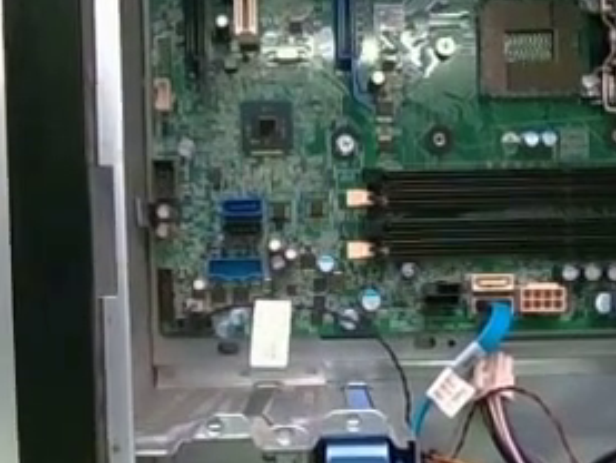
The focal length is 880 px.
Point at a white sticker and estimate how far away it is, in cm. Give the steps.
Pixel: (270, 352)
Edge pixels: (268, 369), (273, 300)
Size in the image = sqrt((273 - 268)^2 + (369 - 300)^2) = 69 px
True size: about 2.5 cm
Distance from the camera = focal length * true size / size in the image = 880 * 2.5 / 69 = 31.9 cm
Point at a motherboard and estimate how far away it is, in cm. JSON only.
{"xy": [392, 148], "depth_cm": 36.6}
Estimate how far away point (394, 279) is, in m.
0.37
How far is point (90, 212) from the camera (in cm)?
21.3
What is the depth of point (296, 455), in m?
0.23
